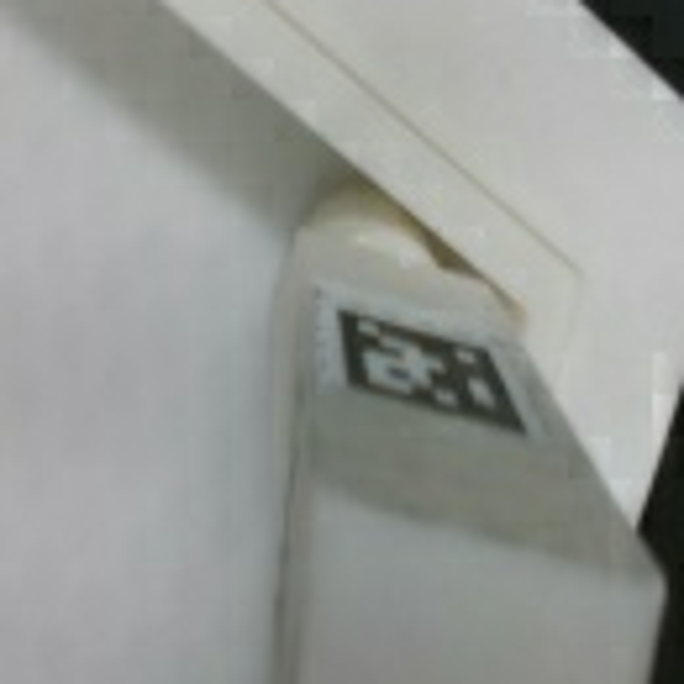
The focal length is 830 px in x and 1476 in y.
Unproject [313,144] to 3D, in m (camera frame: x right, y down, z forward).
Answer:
(-0.005, -0.020, 0.153)

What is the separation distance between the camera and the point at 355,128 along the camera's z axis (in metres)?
0.128

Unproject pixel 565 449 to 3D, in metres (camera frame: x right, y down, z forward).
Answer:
(0.022, 0.006, 0.082)

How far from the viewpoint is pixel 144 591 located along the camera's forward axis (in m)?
0.163

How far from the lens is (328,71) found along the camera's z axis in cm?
12.7

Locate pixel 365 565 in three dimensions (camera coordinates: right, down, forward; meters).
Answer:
(0.002, 0.010, 0.068)

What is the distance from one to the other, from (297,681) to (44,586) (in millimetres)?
107

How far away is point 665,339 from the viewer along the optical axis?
5.36 inches

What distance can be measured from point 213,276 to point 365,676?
3.63 inches

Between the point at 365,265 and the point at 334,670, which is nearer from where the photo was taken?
the point at 334,670

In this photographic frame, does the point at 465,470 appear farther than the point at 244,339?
No

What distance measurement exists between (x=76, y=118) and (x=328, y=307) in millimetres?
68

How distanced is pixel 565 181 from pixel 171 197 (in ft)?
0.229

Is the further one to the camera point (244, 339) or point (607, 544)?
point (244, 339)

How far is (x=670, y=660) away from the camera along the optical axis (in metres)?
0.175

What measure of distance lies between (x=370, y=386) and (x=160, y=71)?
77 mm

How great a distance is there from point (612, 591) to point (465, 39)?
68 mm

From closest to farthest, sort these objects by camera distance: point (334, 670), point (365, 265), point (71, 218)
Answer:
1. point (334, 670)
2. point (365, 265)
3. point (71, 218)

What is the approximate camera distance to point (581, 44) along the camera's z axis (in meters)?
0.128

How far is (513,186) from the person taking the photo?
131 mm

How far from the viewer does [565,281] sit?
0.438 feet

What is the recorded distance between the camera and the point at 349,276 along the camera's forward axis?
0.115m

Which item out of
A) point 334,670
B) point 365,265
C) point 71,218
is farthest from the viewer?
point 71,218
